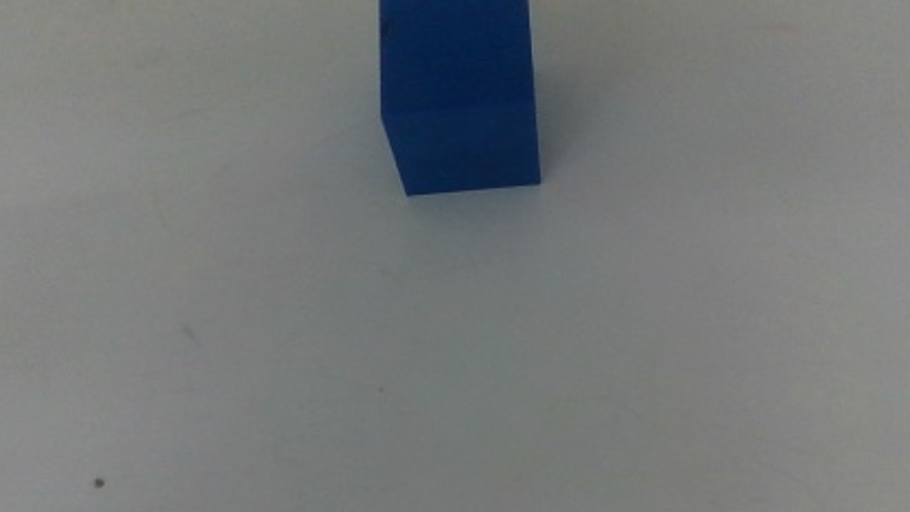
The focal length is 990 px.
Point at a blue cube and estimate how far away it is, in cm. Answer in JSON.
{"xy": [456, 42], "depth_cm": 32.3}
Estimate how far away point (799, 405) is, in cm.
31.5
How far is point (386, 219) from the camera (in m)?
0.360
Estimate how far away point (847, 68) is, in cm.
35.7
